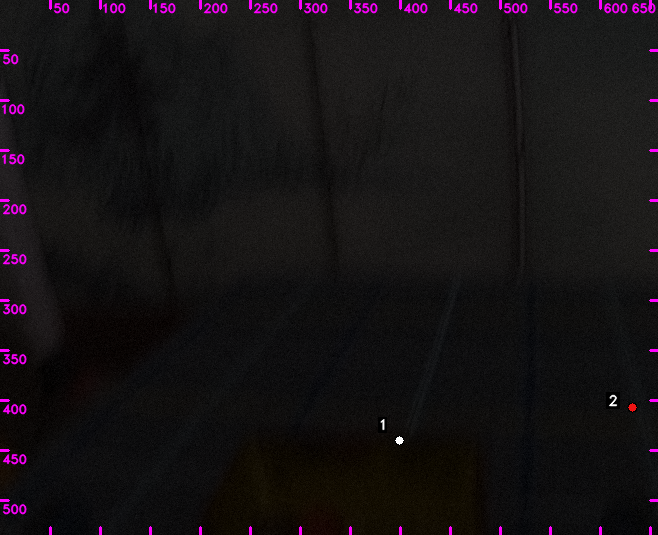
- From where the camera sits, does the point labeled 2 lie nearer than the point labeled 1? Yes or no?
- No.
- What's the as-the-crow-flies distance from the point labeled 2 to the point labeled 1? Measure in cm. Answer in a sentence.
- The point labeled 2 and the point labeled 1 are 24 centimeters apart.
